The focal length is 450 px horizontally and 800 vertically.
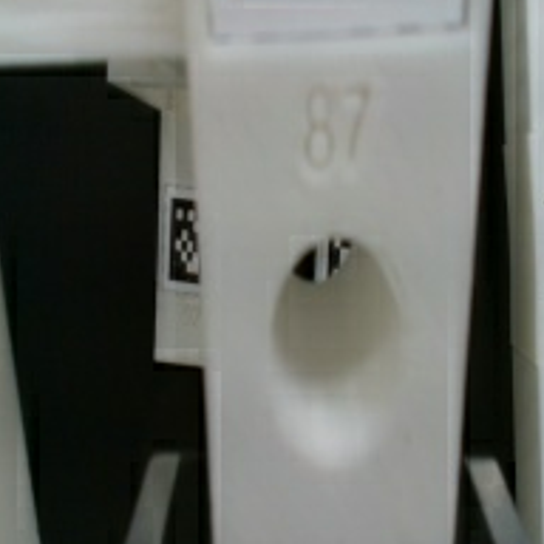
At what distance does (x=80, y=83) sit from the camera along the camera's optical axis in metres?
0.227

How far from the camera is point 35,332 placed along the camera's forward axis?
0.233 metres

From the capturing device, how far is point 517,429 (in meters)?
0.195

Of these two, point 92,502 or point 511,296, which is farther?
point 92,502

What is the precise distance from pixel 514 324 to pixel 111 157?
0.195m

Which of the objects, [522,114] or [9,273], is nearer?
[522,114]

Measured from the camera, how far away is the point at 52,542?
235mm

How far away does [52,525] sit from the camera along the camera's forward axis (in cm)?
23.4

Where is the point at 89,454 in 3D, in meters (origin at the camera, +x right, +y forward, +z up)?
(-0.091, 0.230, -0.051)

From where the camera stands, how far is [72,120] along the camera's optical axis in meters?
0.230

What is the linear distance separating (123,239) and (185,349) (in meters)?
0.057

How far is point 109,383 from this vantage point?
22.8cm

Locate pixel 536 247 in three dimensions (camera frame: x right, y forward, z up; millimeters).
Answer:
(102, 169, 5)

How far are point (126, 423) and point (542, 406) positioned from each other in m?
0.186

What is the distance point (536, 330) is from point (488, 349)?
31mm

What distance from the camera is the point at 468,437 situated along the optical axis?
0.662 feet

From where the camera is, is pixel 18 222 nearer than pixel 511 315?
No

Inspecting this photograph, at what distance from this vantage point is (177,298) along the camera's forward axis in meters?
0.195

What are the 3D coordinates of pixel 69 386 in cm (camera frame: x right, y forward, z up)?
(-10.1, 23.1, -3.2)

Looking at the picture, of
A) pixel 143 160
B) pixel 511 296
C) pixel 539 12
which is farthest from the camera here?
pixel 143 160

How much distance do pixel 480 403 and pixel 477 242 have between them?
4.1 centimetres

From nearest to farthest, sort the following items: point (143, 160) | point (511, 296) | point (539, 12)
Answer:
1. point (539, 12)
2. point (511, 296)
3. point (143, 160)
